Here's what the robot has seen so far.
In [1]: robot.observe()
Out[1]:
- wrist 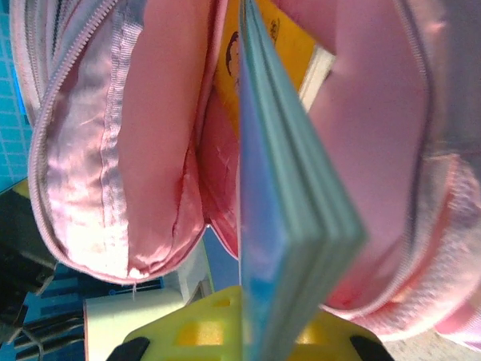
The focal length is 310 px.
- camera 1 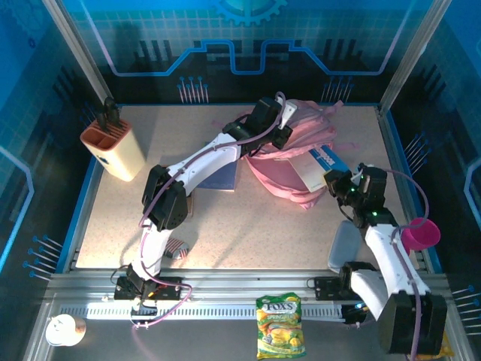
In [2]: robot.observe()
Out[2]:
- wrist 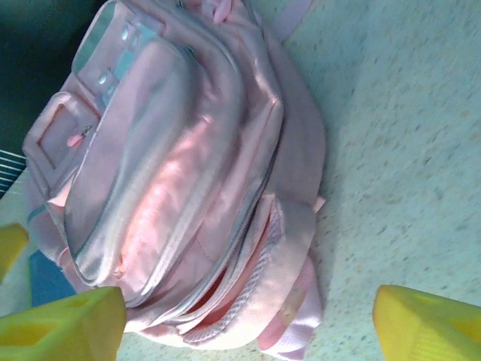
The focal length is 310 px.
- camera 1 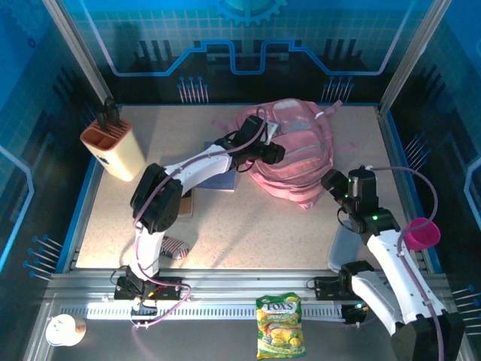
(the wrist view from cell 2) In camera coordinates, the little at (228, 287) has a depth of 20.9 cm.
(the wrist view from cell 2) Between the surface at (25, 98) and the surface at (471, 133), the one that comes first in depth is the surface at (471, 133).
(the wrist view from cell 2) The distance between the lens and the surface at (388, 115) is 23.7 cm.
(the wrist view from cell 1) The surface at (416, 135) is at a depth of 15.3 cm.
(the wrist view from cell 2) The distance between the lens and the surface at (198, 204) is 22.7 cm.
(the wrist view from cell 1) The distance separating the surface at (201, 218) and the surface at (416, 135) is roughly 26.0 cm.
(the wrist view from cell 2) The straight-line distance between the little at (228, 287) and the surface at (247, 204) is 5.8 cm.
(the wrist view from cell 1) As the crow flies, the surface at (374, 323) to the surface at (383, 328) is 0.6 cm.
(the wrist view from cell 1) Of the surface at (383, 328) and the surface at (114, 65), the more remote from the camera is the surface at (383, 328).
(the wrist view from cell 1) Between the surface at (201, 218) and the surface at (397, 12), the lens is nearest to the surface at (397, 12).
